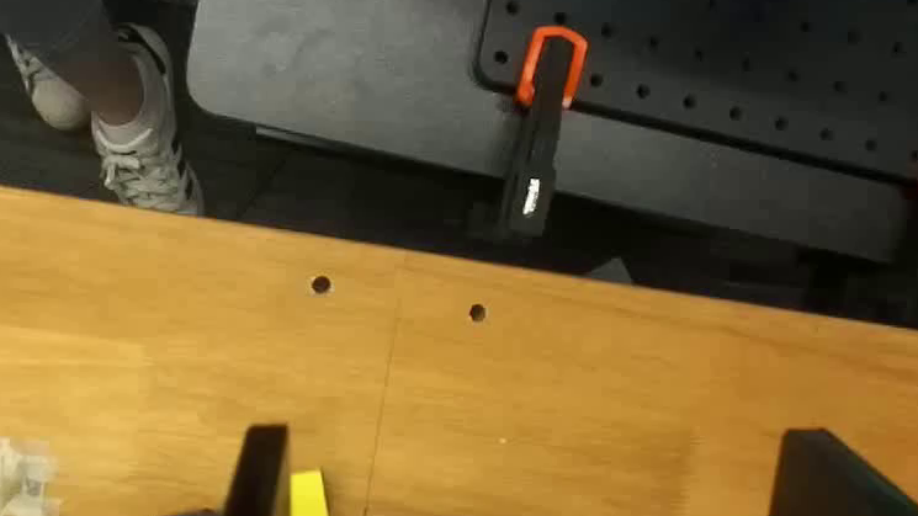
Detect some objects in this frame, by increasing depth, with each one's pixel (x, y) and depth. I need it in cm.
black orange clamp: [553, 64]; 48.7 cm
gray sneaker: [150, 170]; 115.1 cm
gray sneaker: [60, 106]; 115.9 cm

